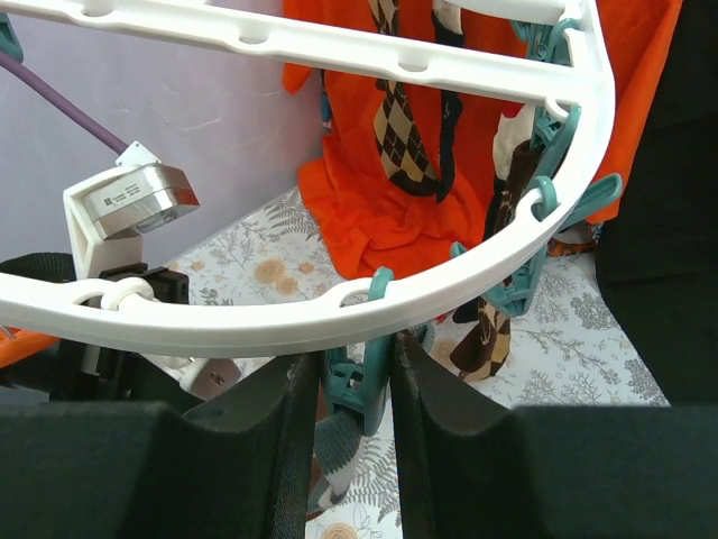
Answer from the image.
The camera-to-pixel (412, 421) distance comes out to 0.08 m.
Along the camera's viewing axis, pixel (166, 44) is 0.53 m out.
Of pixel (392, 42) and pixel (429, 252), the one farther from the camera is pixel (429, 252).
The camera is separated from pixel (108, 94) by 0.53 m.
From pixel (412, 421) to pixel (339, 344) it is 0.03 m.
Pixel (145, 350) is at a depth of 0.10 m.
